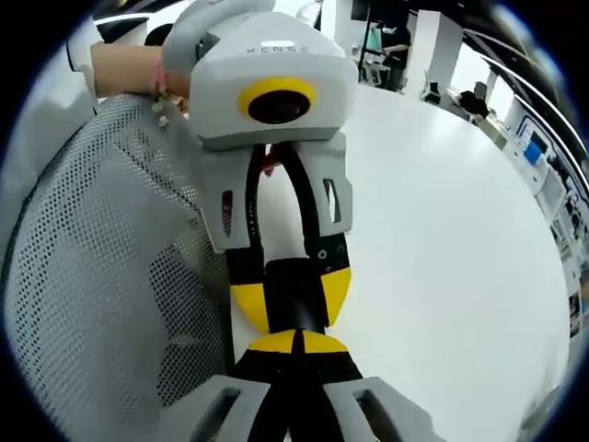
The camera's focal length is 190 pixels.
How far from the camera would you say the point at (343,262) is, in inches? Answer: approx. 4.3 inches
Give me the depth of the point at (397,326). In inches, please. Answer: approx. 5.3 inches
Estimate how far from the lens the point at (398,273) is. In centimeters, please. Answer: approx. 16.0 centimeters
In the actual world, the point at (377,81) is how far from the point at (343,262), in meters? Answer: approx. 2.312 meters
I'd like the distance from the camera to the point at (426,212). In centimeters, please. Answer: approx. 20.1 centimeters
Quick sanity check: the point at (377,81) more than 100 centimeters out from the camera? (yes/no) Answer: yes
